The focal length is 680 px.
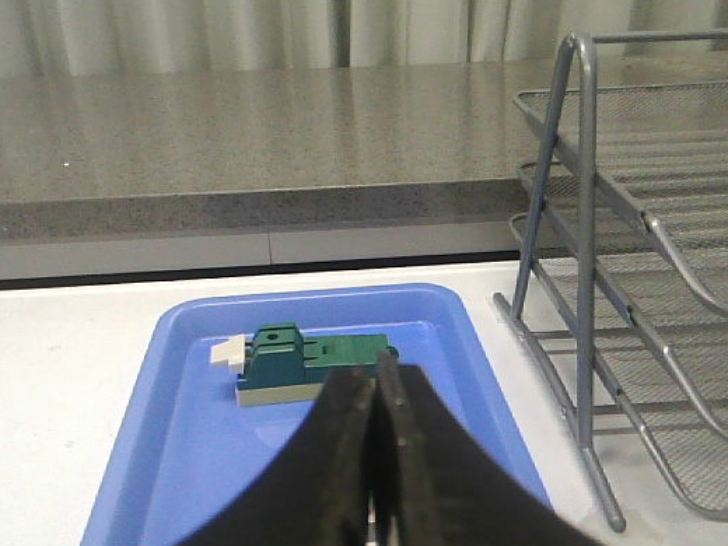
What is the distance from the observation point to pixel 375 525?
11.3 cm

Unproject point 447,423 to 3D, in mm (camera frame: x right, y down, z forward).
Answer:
(12, 21, 95)

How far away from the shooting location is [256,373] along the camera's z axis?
51.3 centimetres

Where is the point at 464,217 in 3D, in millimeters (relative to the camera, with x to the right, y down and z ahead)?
(104, -57, 708)

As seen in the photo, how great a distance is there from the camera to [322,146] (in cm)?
80.1

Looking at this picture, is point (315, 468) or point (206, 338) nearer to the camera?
point (315, 468)

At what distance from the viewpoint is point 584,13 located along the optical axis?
1.20m

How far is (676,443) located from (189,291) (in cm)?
45.7

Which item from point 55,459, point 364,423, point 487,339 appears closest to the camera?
point 364,423

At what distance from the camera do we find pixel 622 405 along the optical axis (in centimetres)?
40.8

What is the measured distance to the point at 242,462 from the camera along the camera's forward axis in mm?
474

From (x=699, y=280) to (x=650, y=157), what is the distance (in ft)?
0.76

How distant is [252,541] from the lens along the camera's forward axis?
0.07 meters

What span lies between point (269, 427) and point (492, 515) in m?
0.45

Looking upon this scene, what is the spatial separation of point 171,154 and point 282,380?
14.84 inches

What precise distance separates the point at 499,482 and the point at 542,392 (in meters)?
0.47

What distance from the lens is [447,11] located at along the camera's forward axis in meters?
1.15

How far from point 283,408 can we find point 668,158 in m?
0.35

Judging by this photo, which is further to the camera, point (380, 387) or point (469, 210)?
point (469, 210)

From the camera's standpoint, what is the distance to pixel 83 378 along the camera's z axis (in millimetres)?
571

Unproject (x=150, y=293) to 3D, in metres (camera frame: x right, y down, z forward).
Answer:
(-0.213, 0.020, 0.692)

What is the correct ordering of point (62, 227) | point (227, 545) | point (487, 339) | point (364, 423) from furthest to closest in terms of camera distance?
1. point (62, 227)
2. point (487, 339)
3. point (364, 423)
4. point (227, 545)

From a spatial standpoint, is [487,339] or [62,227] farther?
[62,227]
